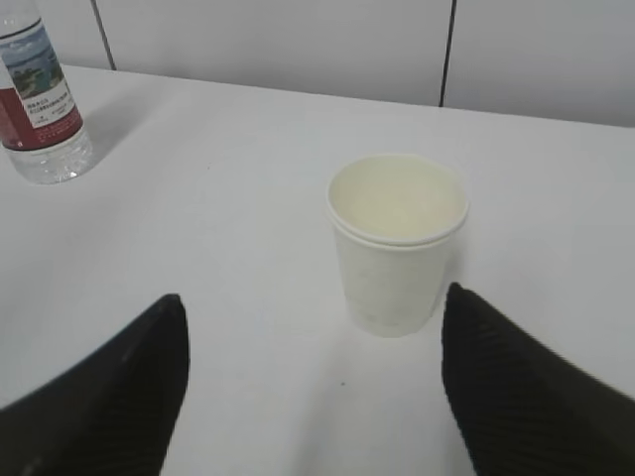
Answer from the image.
The distance from the camera to the cup at (397, 243) is 226 mm.
Between the point at (592, 455) and the point at (175, 291), the one that lies farther from the camera is the point at (175, 291).
From the lens, the point at (431, 387) is about 258 mm away.
The camera is separated from the point at (117, 231) by 370 mm.
